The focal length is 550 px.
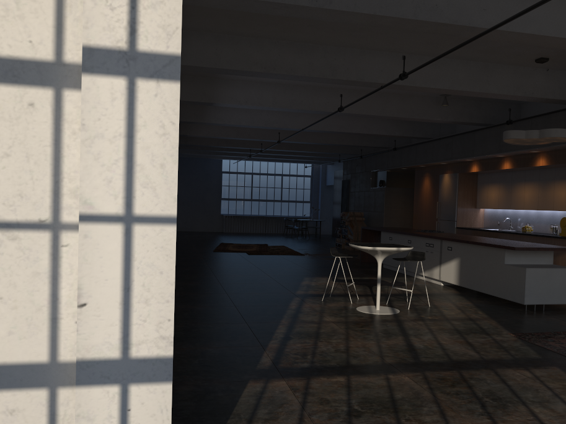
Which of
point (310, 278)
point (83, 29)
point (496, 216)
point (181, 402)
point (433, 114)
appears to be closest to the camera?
point (83, 29)

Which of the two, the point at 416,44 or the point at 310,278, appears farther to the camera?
the point at 310,278

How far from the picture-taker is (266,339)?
600cm

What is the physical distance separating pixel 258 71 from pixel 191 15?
4.35 feet

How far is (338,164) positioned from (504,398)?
72.0ft

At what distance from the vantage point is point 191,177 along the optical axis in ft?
87.9

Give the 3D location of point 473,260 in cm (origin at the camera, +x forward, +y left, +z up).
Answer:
(944, -333, -85)

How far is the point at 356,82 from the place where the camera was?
8771mm

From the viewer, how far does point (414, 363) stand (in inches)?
206

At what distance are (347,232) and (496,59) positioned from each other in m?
10.5

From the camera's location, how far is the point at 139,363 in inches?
94.9

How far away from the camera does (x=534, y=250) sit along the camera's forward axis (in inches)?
323

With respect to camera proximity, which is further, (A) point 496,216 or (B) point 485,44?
(A) point 496,216

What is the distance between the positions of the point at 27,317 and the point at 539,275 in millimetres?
7551

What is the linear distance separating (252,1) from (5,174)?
12.1 ft

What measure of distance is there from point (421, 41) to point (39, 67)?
6.74 m

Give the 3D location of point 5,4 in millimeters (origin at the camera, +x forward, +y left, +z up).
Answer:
(2397, 1179, 886)

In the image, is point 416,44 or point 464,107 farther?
point 464,107

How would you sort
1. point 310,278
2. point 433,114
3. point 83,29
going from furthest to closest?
point 433,114 → point 310,278 → point 83,29

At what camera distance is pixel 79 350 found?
2358 millimetres

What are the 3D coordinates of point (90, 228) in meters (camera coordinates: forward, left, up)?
(2.36, 0.82, -0.07)

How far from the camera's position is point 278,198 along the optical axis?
27835 millimetres

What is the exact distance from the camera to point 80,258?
92.6 inches
